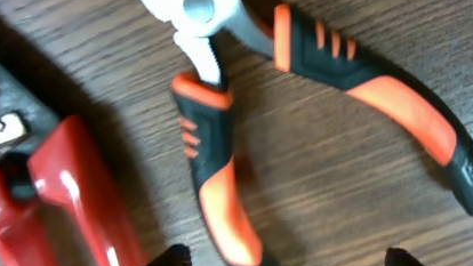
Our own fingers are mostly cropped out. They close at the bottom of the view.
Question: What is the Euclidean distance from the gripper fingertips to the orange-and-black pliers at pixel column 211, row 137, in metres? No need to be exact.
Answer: 0.04

